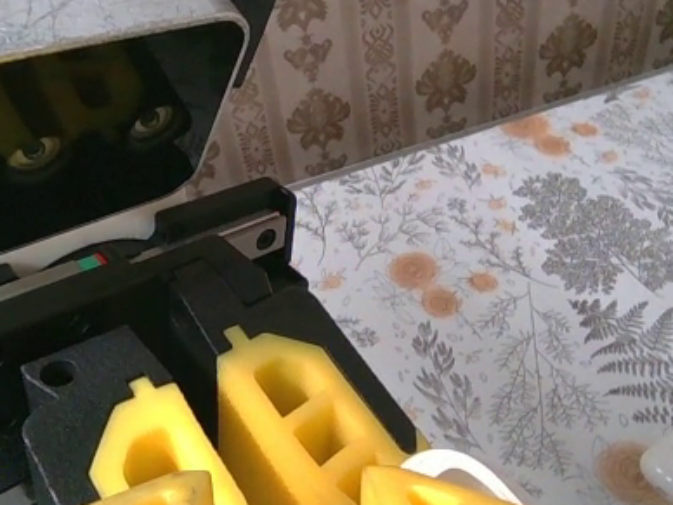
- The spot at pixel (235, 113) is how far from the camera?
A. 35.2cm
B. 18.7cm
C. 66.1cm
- C
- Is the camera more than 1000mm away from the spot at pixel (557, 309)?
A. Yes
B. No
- B
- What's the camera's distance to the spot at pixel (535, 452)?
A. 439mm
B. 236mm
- A
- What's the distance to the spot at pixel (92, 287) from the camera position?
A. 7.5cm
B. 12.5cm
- B
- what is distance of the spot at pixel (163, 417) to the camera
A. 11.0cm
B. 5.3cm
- A
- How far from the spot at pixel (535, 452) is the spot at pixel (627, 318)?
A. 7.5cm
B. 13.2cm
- B
